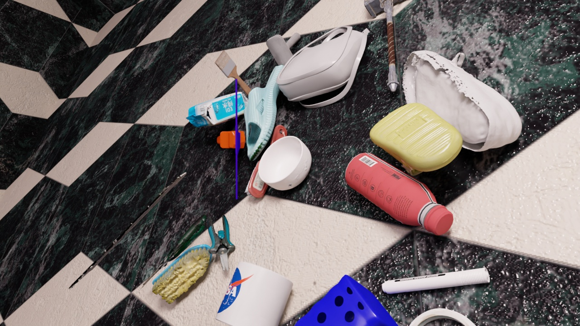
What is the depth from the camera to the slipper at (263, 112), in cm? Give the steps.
Opposite edges: (282, 65), (250, 160)
Real span across the line of sight ~ 22.1 cm
Span in pixels = sqrt((282 - 250)**2 + (160 - 65)**2) = 100 px
Focal length ~ 420 px
Distance from the camera = focal length * real span / span in pixels = 420 * 22.1 / 100 = 92.8 cm
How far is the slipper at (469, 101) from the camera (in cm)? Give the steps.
Opposite edges: (408, 56), (515, 140)
Real span across the line of sight ~ 20.2 cm
Span in pixels = sqrt((515 - 408)**2 + (140 - 56)**2) = 136 px
Distance from the camera = focal length * real span / span in pixels = 420 * 20.2 / 136 = 62.4 cm
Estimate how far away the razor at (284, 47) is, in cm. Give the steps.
Opposite edges: (267, 39), (298, 39)
Real span across the line of sight ~ 7.9 cm
Span in pixels = 298 - 267 = 31 px
Distance from the camera = focal length * real span / span in pixels = 420 * 7.9 / 31 = 107.0 cm
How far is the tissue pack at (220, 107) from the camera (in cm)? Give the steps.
Opposite edges: (188, 120), (247, 99)
Real span across the line of sight ~ 15.5 cm
Span in pixels = sqrt((247 - 188)**2 + (120 - 99)**2) = 63 px
Distance from the camera = focal length * real span / span in pixels = 420 * 15.5 / 63 = 103.3 cm
